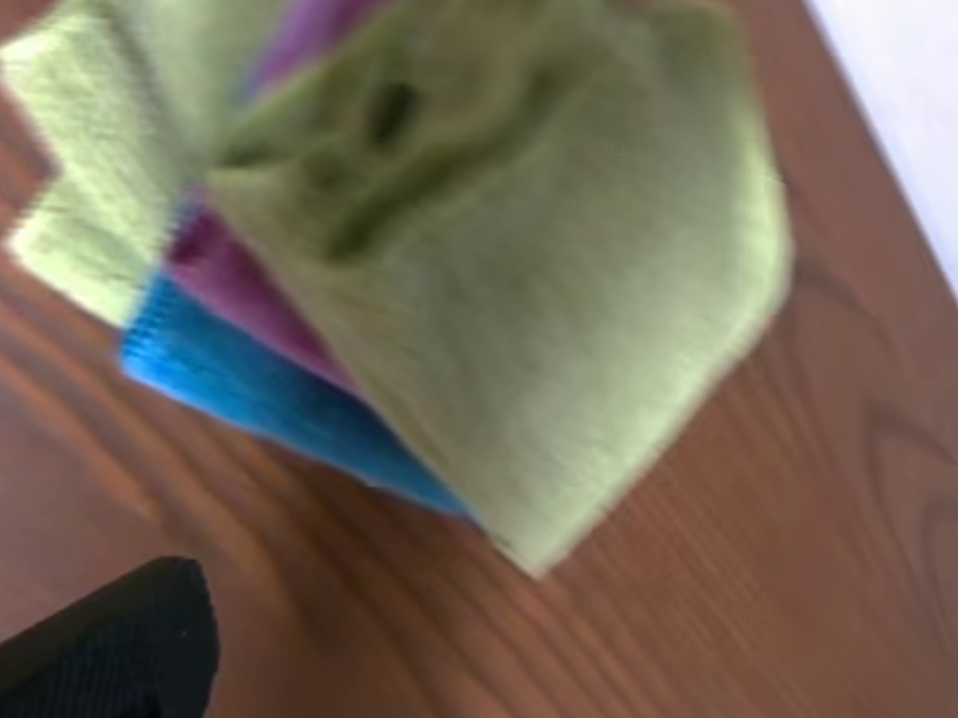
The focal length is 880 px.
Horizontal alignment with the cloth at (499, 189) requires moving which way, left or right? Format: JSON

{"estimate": "left"}

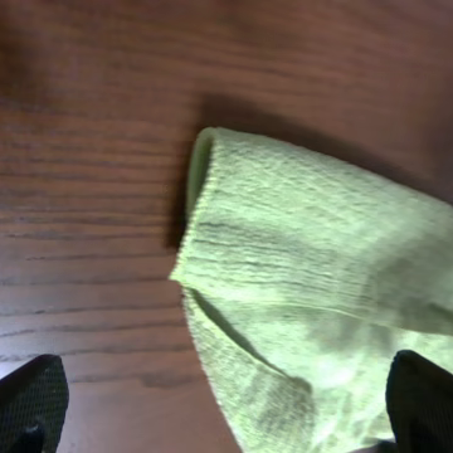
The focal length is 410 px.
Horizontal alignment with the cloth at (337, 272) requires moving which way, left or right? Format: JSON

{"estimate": "right"}

